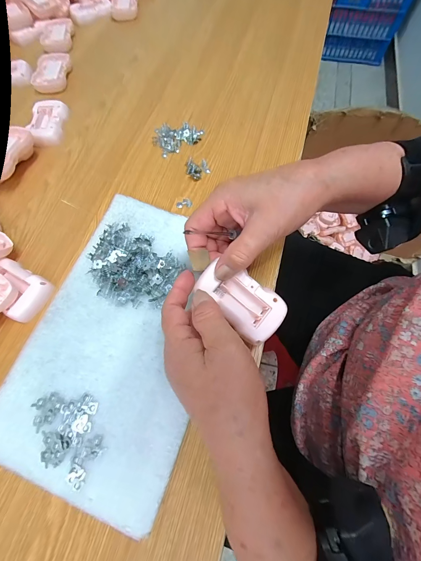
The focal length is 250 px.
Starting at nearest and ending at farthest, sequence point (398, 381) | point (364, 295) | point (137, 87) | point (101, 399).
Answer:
1. point (398, 381)
2. point (101, 399)
3. point (364, 295)
4. point (137, 87)

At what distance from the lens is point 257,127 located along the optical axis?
38.9 centimetres

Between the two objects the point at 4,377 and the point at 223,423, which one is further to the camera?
the point at 4,377

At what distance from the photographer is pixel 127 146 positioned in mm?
382

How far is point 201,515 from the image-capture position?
0.21 metres

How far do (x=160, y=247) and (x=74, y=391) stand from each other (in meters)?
0.17

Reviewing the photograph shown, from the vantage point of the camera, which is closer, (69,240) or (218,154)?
(69,240)

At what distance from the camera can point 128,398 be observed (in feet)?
0.78

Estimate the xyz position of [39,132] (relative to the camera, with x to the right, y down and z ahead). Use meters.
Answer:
(-0.258, -0.223, 0.371)

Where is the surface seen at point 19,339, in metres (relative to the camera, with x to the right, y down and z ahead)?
(-0.211, 0.065, 0.273)

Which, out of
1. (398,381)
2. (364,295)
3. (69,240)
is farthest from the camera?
(364,295)

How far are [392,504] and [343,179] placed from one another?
0.24 meters

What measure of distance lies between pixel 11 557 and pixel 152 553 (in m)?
0.12

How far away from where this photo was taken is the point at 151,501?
0.21 meters

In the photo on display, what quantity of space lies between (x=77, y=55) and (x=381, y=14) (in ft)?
5.96

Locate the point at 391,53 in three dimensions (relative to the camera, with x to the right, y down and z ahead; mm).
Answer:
(1113, -1395, 1518)

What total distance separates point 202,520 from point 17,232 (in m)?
0.38

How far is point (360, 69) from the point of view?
62.09 inches

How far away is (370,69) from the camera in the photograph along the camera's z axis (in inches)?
62.90

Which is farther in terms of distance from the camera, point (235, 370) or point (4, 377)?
point (4, 377)

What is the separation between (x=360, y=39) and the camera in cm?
148.7

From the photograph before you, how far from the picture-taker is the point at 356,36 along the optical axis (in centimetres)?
147.4

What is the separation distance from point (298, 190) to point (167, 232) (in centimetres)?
16.7
